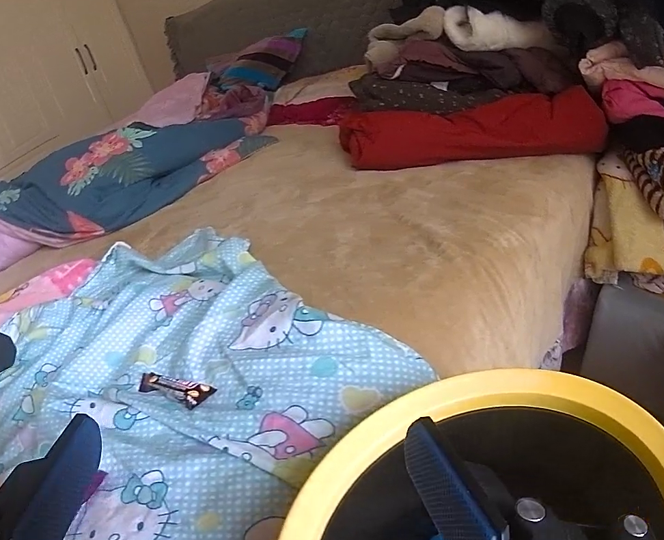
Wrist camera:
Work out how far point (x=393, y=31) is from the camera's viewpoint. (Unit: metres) 0.834m
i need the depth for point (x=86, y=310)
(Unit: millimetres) 511mm
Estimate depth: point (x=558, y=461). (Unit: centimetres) 26.2cm
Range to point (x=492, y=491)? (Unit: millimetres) 87mm
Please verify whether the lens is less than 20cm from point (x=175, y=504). no
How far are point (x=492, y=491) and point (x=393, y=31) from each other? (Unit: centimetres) 95.7cm
